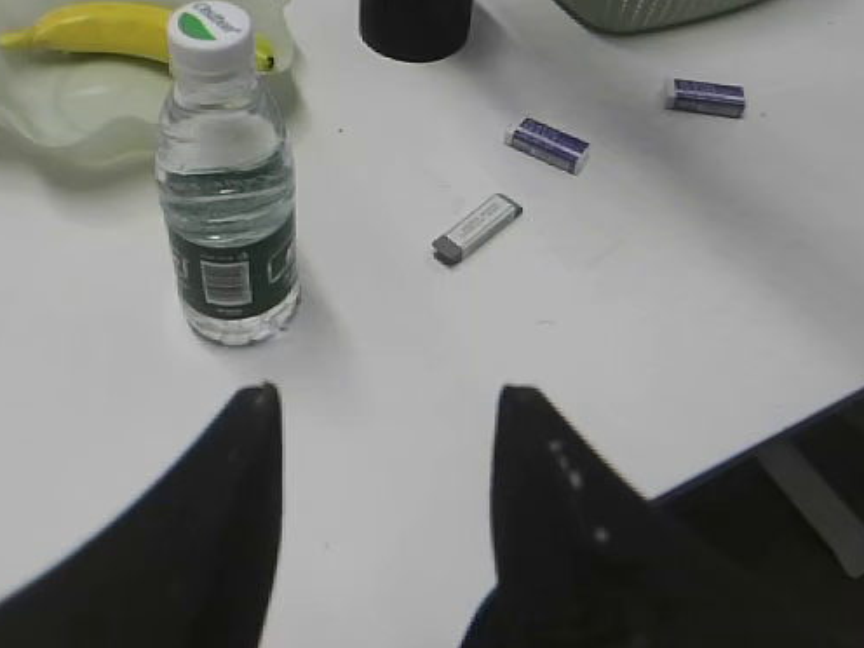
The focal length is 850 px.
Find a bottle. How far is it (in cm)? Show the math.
Position in the image: (225, 189)
Edges: (157, 179), (293, 166)
Apparent size = √((293 - 157)² + (179 - 166)²) = 137 px
Physical size ≈ 5.5 cm
Depth = focal length × physical size / apparent size = 850 × 5.5 / 137 = 34.1 cm
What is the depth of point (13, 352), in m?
0.413
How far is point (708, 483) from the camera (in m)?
0.384
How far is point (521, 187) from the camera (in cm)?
50.3
